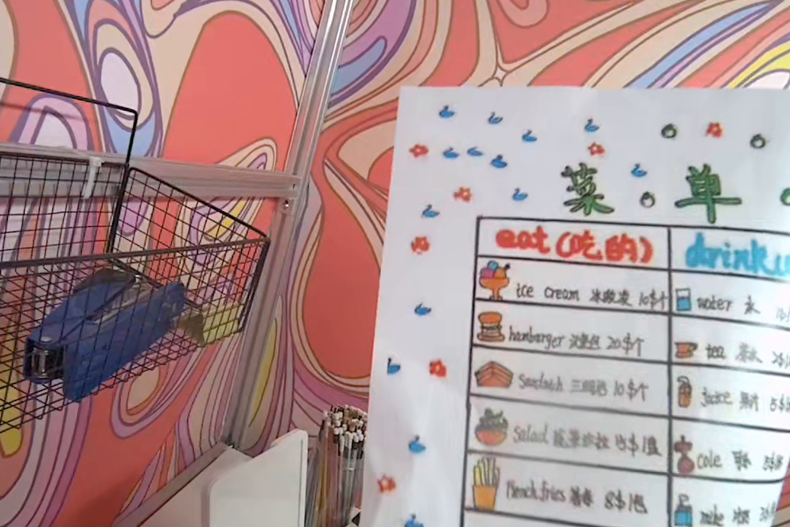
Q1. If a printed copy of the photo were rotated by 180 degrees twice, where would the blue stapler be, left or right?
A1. left

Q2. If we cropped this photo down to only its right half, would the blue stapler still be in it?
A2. no

